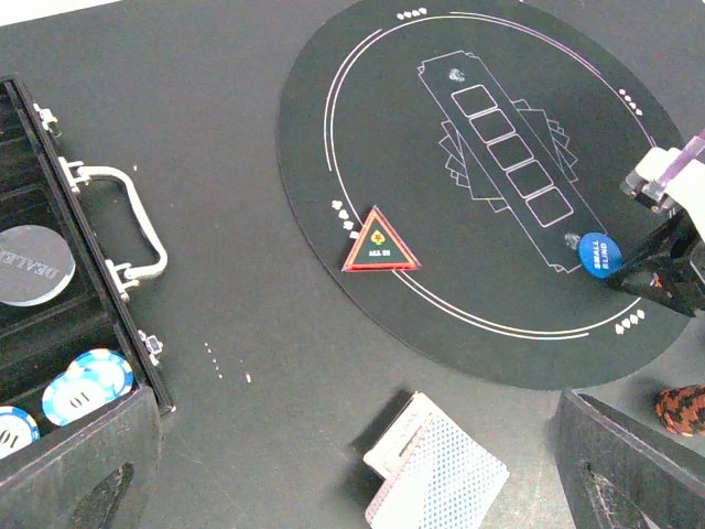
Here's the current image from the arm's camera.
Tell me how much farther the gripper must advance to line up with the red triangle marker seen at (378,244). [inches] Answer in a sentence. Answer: Ignoring sideways offset, the red triangle marker seen at (378,244) is ahead of the fingertips along the approach axis by 11 inches.
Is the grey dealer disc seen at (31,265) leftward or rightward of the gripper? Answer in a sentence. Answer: In the photo, the grey dealer disc seen at (31,265) is found to the left of the gripper.
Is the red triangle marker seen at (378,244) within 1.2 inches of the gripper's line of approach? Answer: no
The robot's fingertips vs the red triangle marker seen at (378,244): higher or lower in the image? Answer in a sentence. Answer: In the image, the robot's fingertips appear lower than the red triangle marker seen at (378,244).
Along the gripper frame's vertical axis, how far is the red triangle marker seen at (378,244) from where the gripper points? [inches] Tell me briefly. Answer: Go 3 inches down.
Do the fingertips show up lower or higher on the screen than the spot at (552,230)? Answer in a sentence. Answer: In the image, the fingertips appear lower than the spot at (552,230).
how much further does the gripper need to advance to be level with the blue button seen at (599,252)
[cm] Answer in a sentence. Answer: For the fingertips to be even with the blue button seen at (599,252), the arm must advance 32 centimetres.
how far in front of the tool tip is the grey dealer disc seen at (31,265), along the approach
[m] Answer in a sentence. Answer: The approach-axis offset between the TCP and the grey dealer disc seen at (31,265) is 0.20 metres.
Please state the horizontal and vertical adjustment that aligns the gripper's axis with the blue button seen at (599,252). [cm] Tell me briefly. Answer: You'd move 24 centimetres right and 10 centimetres down.
